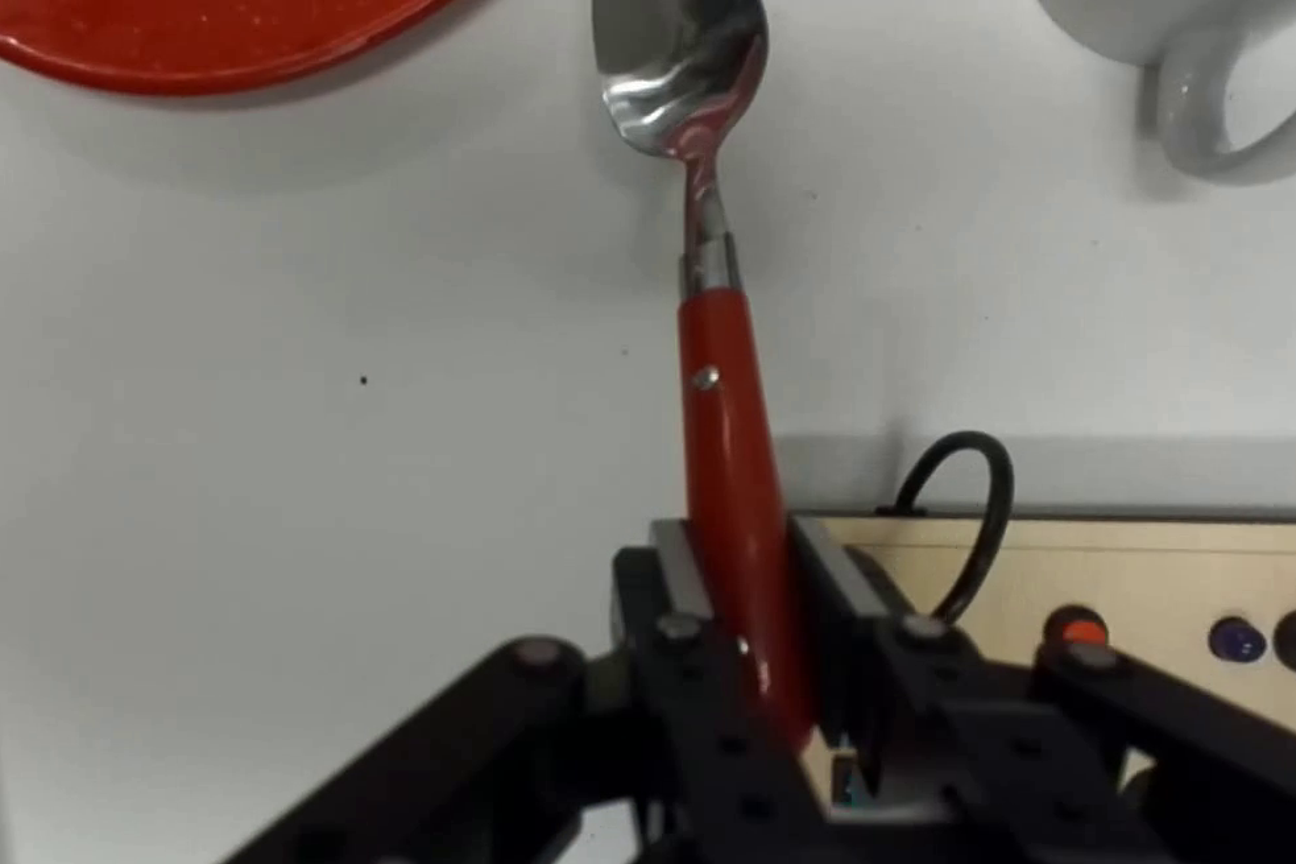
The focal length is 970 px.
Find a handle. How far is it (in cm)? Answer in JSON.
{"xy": [735, 499], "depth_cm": 15.6}
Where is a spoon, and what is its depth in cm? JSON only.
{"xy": [682, 48], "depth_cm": 19.9}
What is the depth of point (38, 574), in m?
0.291
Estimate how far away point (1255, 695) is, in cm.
23.6
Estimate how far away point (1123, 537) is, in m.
0.238
